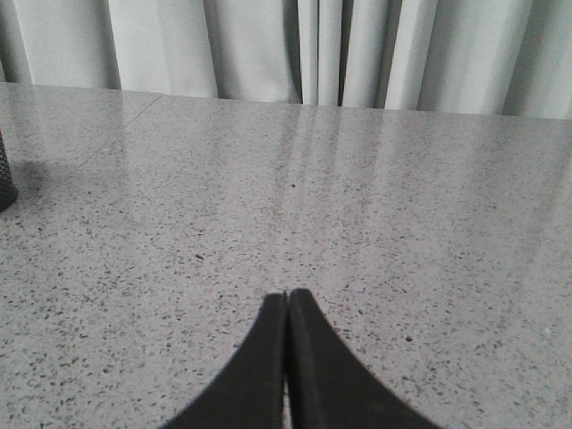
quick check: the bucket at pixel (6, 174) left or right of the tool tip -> left
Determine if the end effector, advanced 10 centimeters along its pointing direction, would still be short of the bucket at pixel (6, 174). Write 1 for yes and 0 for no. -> 1
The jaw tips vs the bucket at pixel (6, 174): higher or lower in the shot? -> lower
